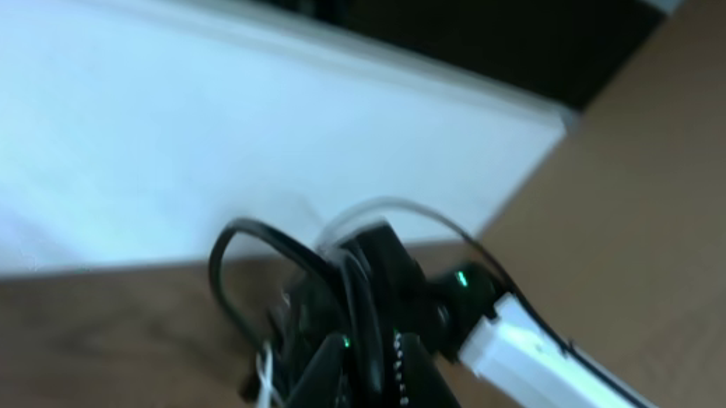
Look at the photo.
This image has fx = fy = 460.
1. Who is nearer to the camera, the surface at 430,88 or the surface at 635,182?
surface at 430,88
2. Work out how far the surface at 251,352 is from the camera's viewpoint. Give it in cm. Number only.
63
3. What's the spatial distance between the surface at 581,7 and the surface at 673,400? Give it in cm. Number only.
74
4. Tell me how far into the scene the surface at 718,187 sits, measured from the camera. Give it in cm. Number only.
77
5. How far from the surface at 251,352 is the surface at 430,88? Give it in cm. Number only.
45
6. Verify: the surface at 108,231 has smaller depth from the camera than the surface at 581,7.
Yep.
7. Calculate the distance from the surface at 718,187 to the surface at 108,231. Give it in cm. Number only.
95
8. Estimate the camera's range to the surface at 673,400. Give it in cm. Number only.
83
